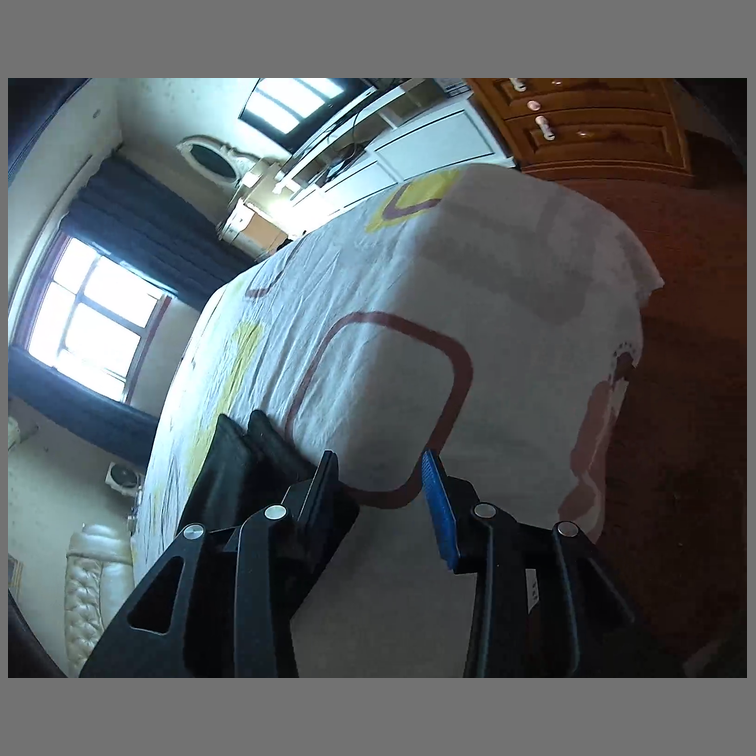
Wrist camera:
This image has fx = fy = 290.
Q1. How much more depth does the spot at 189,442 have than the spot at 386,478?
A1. 26.7 cm

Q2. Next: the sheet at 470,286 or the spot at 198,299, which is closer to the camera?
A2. the sheet at 470,286

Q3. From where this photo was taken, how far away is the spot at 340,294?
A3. 21.0 cm

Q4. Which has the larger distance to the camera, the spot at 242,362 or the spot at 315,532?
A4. the spot at 242,362

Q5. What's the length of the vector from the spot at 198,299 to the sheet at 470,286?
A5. 308.2 cm

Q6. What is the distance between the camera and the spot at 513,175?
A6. 16.8 cm

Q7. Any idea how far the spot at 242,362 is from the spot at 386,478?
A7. 27.1 cm

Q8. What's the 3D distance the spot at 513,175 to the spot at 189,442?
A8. 57.2 cm

